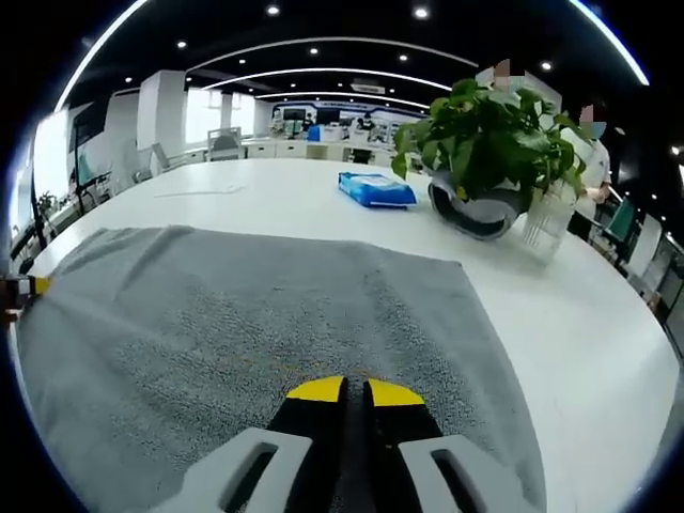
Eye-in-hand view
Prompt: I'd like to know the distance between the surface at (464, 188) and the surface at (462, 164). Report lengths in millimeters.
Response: Roughly 46 mm in a straight line.

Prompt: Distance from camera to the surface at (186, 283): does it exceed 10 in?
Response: no

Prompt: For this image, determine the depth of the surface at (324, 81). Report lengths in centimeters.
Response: It's about 433.0 cm away.

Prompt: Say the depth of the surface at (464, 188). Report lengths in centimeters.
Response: It's 29.8 cm away.

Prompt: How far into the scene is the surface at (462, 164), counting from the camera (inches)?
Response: About 10.3 in.

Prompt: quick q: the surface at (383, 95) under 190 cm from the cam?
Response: no

